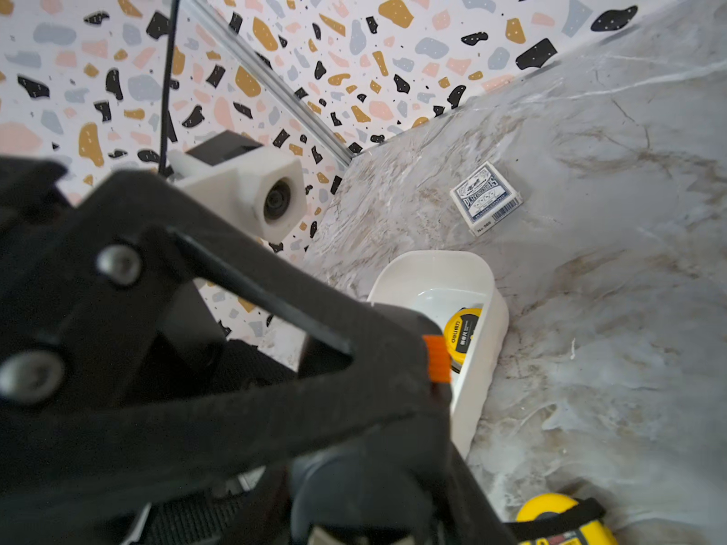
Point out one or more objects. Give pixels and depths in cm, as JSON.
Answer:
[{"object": "card deck", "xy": [485, 198], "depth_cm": 39.1}]

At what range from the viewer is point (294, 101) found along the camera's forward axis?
0.796 m

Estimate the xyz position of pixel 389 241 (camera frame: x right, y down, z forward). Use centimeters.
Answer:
(4.6, -5.1, 53.5)

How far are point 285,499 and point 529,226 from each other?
0.363 meters

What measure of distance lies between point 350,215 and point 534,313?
472 millimetres

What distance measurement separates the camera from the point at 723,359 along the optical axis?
0.645 feet

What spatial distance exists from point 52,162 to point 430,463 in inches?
3.92

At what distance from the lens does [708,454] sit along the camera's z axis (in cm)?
18.4

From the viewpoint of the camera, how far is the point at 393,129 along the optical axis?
0.756 metres

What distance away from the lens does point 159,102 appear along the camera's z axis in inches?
25.62

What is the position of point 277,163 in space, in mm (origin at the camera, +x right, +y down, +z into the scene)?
(-36, -43, 129)

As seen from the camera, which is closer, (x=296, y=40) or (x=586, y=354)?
(x=586, y=354)

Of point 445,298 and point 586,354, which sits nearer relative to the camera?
point 586,354

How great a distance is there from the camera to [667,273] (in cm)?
23.8

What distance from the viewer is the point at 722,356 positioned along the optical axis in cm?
19.7

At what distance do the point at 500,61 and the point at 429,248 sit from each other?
0.337 meters

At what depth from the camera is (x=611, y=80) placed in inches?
14.25

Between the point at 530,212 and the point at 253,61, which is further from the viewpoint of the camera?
the point at 253,61
